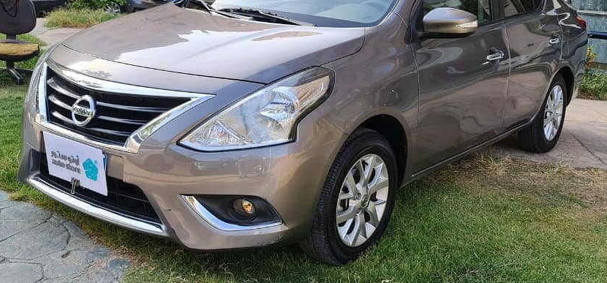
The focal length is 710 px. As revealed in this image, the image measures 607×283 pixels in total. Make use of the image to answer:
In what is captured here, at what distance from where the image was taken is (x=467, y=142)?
428 centimetres

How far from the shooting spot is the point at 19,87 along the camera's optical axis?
679cm

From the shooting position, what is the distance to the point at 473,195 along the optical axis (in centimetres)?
443

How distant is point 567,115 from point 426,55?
411 centimetres

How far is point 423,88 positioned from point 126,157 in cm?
156

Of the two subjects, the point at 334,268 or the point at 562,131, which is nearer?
the point at 334,268

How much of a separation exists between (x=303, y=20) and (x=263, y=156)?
1.11 meters

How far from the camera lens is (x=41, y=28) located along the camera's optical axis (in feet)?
37.7

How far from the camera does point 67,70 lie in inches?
132

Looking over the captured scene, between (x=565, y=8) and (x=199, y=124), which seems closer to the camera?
(x=199, y=124)

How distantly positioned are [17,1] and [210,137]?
186 inches

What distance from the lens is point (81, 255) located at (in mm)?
3372

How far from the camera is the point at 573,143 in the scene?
19.8 feet

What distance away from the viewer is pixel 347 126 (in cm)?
313

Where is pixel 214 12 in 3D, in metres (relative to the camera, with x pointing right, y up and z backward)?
(-0.50, 0.73, -4.03)

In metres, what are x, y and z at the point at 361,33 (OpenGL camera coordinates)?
(0.29, 0.53, -3.48)

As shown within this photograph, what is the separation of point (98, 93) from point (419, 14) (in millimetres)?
1705

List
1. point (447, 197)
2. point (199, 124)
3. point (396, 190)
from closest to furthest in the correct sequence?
point (199, 124), point (396, 190), point (447, 197)

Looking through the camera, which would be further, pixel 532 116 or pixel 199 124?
pixel 532 116

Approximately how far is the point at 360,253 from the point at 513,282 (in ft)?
2.38

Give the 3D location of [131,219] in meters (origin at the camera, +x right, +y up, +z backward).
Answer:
(-0.73, -0.33, -3.10)

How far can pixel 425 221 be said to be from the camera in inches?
154

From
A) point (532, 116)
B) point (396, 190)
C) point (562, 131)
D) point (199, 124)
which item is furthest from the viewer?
point (562, 131)
